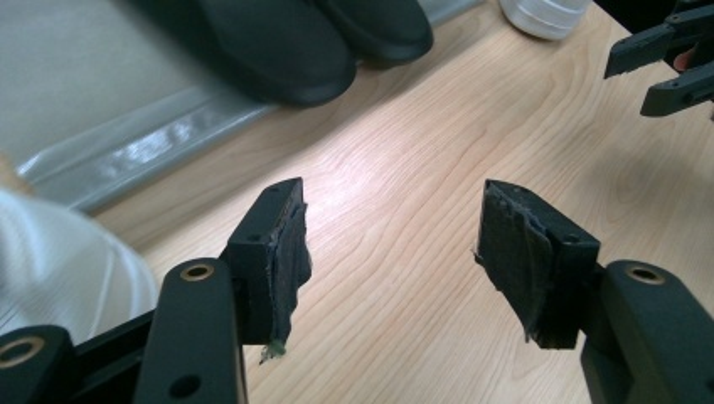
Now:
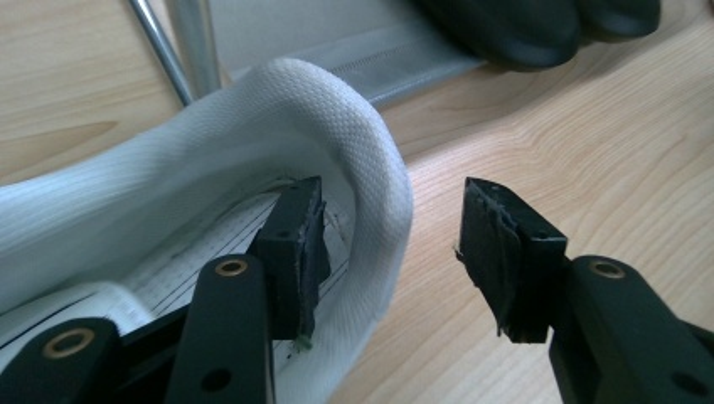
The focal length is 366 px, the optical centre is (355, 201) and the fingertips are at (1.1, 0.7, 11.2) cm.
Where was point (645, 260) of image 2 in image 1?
[452, 246]
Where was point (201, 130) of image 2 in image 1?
out of view
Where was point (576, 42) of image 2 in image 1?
[353, 74]
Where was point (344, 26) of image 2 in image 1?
[138, 97]
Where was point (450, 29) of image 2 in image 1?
[237, 83]
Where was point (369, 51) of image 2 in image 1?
[162, 117]
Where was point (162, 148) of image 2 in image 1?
out of view
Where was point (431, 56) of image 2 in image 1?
[225, 109]
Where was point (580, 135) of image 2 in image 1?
[383, 149]
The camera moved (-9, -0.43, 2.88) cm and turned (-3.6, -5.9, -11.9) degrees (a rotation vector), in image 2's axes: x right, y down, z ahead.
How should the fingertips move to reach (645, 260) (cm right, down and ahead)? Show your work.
Match in image 1: (452, 246)
Lens distortion: small
Corrected for the turn = (452, 246) rotated by (3.6, 5.9, 11.9) degrees = (483, 247)
Shift in x = 483 − 645 = -162 px
Pixels from centre = 483 − 355 = 128 px
Depth = (focal length × move right − pixels from centre × move ahead) ÷ shift = (366 × (-9) − 128 × 2.88) ÷ (-162) = (-3294 − 368.64) ÷ (-162) = -3662.64 ÷ (-162) = 22.6 cm
Right of the camera ≈ 18.2 cm
Down from the camera ≈ 3.7 cm
From the fingertips = (right, down, depth) − fingertips = (18.2, 3.7, 22.6) − (1.1, 0.7, 11.2) = (17.1, 3.0, 11.4) cm
Would the fingertips close on that exact spot? no
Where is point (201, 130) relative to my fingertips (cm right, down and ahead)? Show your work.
Match in image 1: out of view, so can't triangulate
Estimated depth ≈ 13.3 cm
Right of the camera = (x − centre x) × depth ÷ focal length = (201 − 355) × 13.3 ÷ 366 = -5.6 cm
Down from the camera = (y − centre y) × depth ÷ focal length = (130 − 201) × 13.3 ÷ 366 = -2.6 cm
From the fingertips = (right, down, depth) − fingertips = (-5.6, -2.6, 13.3) − (1.1, 0.7, 11.2) = (-6.7, -3.3, 2.1) cm
Would the fingertips close on that exact spot? no
